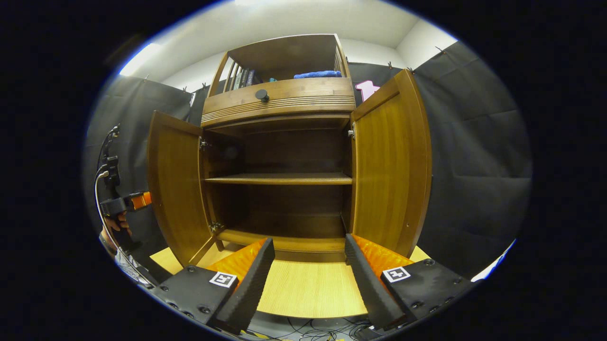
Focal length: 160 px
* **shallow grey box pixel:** can't see any shallow grey box
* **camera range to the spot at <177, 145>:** 13.9 inches
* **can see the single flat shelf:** true
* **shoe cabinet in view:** true
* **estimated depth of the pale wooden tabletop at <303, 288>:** 13.6 inches
